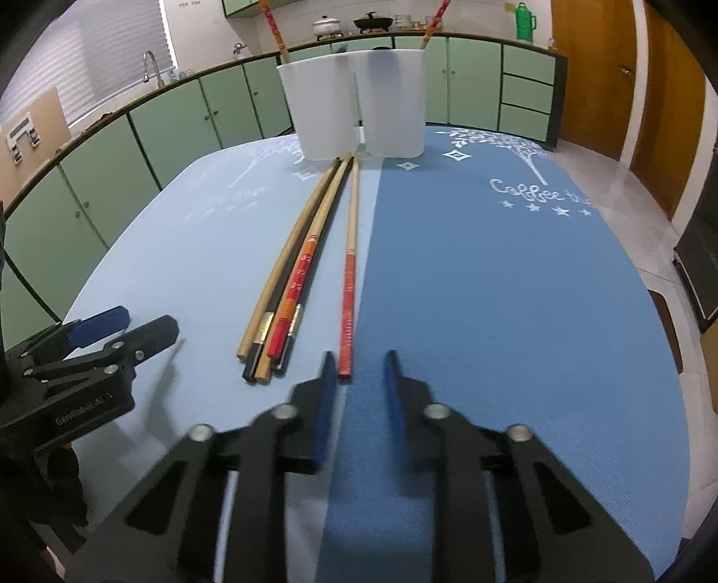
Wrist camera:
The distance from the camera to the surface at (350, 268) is 6.5 in.
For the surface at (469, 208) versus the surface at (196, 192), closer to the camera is the surface at (469, 208).
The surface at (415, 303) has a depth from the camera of 5.8 in.
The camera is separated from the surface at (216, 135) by 51.7 in.
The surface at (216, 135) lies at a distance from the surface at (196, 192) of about 58.2 in.
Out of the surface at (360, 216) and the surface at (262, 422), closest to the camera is the surface at (262, 422).
